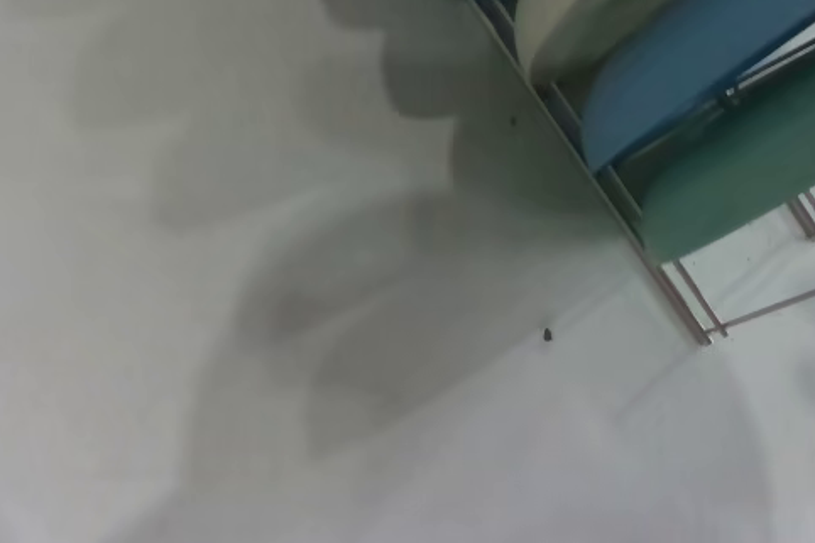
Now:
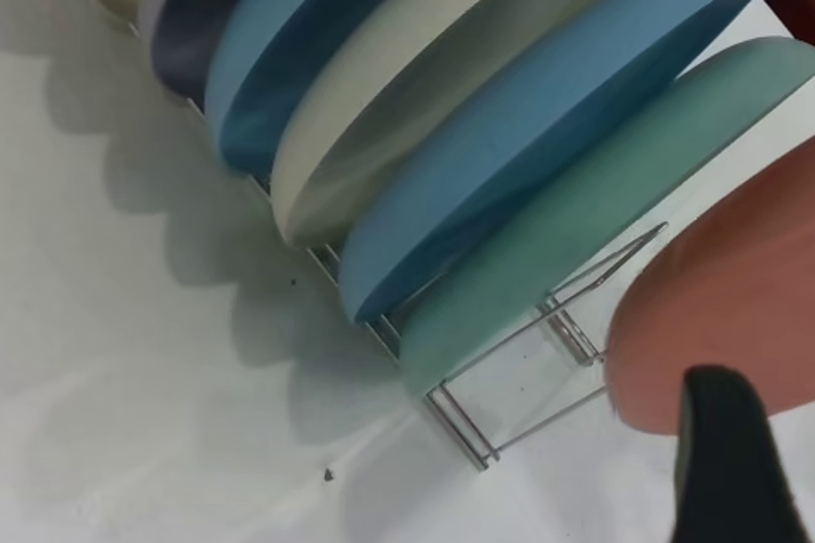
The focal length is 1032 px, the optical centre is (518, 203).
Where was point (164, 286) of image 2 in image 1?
[380, 116]
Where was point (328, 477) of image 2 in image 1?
[547, 337]
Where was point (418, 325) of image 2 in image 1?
[676, 182]
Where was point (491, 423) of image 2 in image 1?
[715, 294]
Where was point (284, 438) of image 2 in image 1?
[502, 295]
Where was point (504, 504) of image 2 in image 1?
[726, 385]
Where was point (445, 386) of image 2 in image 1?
[668, 251]
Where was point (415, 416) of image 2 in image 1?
[635, 282]
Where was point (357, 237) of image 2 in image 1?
[620, 74]
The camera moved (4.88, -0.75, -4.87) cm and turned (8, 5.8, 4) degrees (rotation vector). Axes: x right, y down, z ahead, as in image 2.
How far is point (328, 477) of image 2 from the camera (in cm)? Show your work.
In image 1: (547, 337)
Lens distortion: small
With the camera's turn undone = (547, 337) rotated by (-8, -5.8, -4) degrees = (456, 489)
Shift in x = 456 - 328 = 128 px
Pixels from centre = 456 - 518 = -62 px
Depth = (focal length × move right - pixels from centre × move ahead) / shift = (1032 × 4.88 - (-62) × (-4.87)) / 128 = (5036.16 - 301.94) / 128 = 4734.22 / 128 = 37.0 cm
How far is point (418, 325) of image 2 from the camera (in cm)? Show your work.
In image 1: (676, 182)
Lens distortion: small
With the camera's turn undone = (676, 182) rotated by (-8, -5.8, -4) degrees = (574, 319)
Shift in x = 574 - 418 = 156 px
Pixels from centre = 574 - 518 = 56 px
Depth = (focal length × move right - pixels from centre × move ahead) / shift = (1032 × 4.88 - 56 × (-4.87)) / 156 = (5036.16 - (-272.72)) / 156 = 5308.88 / 156 = 34.0 cm
